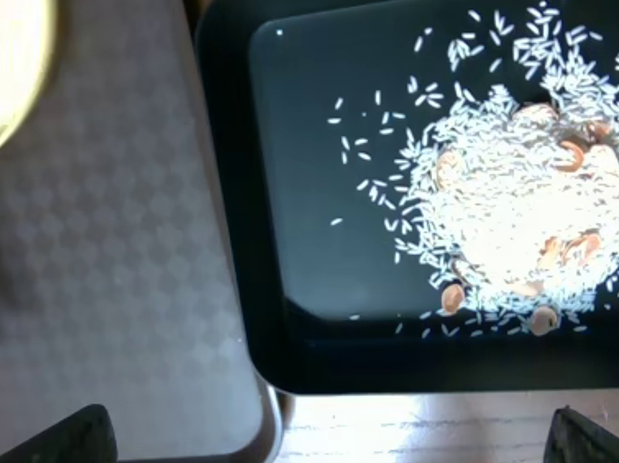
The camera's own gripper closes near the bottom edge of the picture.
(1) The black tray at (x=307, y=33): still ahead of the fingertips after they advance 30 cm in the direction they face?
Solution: No
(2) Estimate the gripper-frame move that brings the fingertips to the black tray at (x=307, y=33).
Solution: 0.9 cm left; 6.4 cm up; 20.0 cm forward
